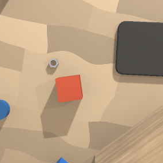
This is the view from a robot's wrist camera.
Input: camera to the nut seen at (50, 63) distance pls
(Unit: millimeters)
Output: It's roughly 376 millimeters from the lens.
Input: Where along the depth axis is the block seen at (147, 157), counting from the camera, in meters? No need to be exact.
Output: It's 0.31 meters away.
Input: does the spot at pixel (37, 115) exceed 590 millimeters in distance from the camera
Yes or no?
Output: no
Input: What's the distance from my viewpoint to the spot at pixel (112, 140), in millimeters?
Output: Roughly 388 millimeters.
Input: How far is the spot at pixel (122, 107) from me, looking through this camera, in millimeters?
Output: I'd say 384 millimeters.
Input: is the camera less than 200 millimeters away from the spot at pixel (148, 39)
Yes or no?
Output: no
